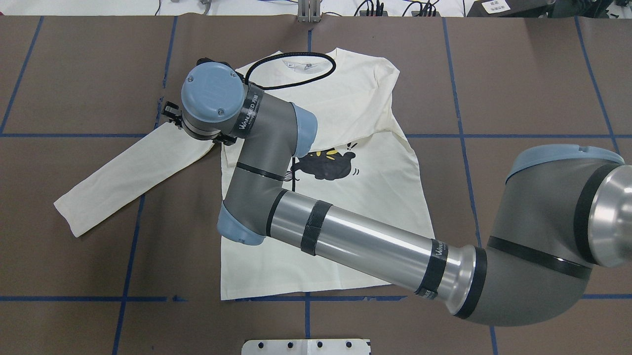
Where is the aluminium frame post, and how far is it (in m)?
(308, 11), 0.991 m
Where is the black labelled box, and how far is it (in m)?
(482, 8), 1.113 m
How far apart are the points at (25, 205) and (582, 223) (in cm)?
107.8
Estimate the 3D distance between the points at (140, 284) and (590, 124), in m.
1.198
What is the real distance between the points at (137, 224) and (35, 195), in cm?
26.0
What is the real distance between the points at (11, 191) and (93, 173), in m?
0.189
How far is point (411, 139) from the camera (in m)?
0.897
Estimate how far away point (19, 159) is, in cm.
86.2
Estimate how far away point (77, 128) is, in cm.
89.8
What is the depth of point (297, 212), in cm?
47.6
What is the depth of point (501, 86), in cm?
96.5
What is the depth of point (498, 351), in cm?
73.0
